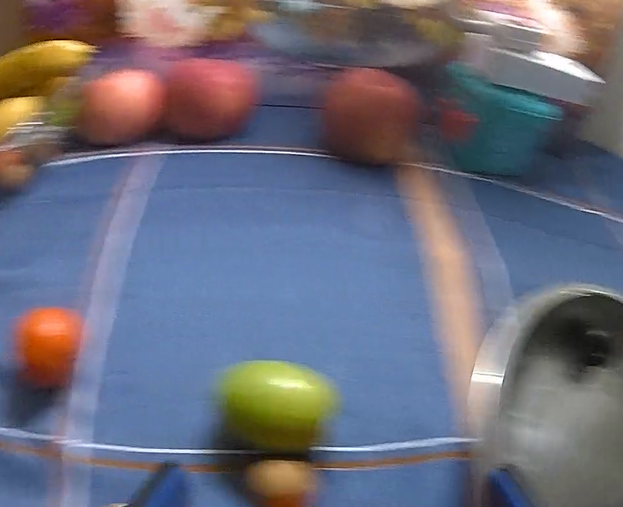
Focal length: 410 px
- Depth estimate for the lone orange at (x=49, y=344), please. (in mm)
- 154 mm
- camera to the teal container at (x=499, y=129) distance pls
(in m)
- 0.300 m
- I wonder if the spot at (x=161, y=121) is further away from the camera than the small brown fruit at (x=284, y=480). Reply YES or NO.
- YES
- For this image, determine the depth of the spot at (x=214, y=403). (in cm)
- 17.4 cm
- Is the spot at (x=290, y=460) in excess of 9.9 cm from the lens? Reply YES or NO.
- YES
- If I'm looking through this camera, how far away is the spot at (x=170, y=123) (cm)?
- 30.7 cm
